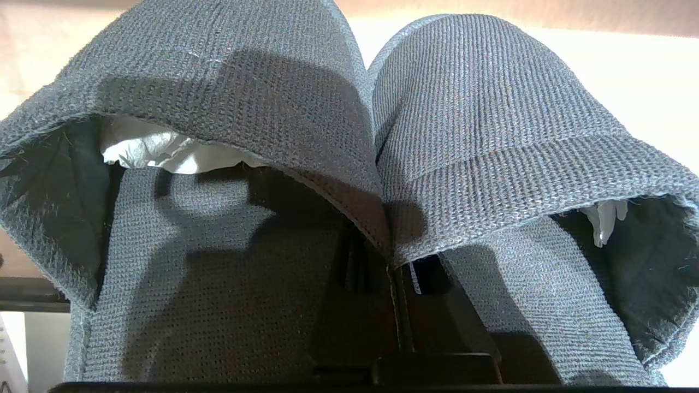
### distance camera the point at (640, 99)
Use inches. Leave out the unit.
19.6

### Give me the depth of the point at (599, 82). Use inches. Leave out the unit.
19.6

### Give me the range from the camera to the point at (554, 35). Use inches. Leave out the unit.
19.3

